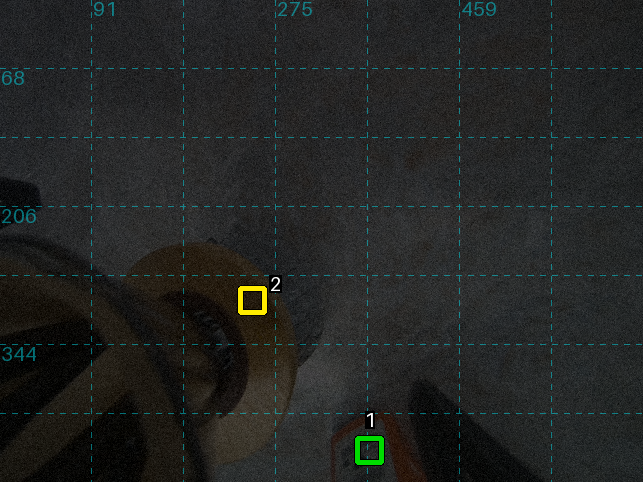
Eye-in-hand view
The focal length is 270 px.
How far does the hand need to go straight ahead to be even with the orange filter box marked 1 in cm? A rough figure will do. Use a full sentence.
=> The approach depth from the fingertips to the orange filter box marked 1 is about 4 cm.
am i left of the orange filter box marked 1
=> yes
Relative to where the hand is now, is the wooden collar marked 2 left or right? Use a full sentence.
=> Relative to the end effector, the wooden collar marked 2 falls on the left.
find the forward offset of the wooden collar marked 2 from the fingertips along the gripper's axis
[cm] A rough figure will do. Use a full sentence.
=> Projected onto the approach axis, the distance from the fingertips to the wooden collar marked 2 comes to 3 cm.
